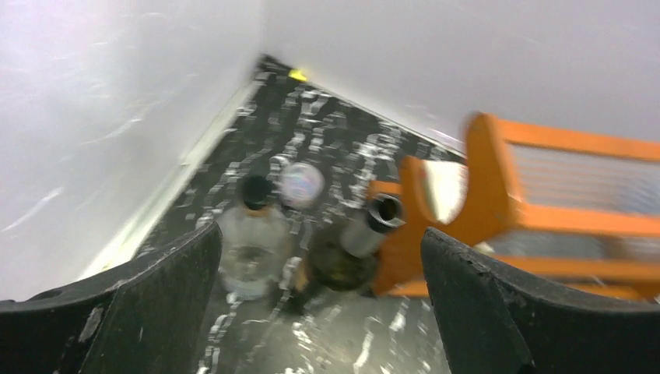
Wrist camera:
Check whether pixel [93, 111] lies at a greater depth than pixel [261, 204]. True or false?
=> true
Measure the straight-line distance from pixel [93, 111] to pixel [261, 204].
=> The distance is about 219 millimeters.
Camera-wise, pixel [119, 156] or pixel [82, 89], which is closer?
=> Pixel [82, 89] is the nearer one.
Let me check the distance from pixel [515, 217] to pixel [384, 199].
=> That's roughly 98 millimeters.
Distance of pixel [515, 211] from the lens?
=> Estimated at 246 millimeters.
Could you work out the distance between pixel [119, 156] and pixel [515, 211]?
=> Estimated: 424 millimeters.
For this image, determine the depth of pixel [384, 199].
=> It's roughly 244 millimeters from the lens.
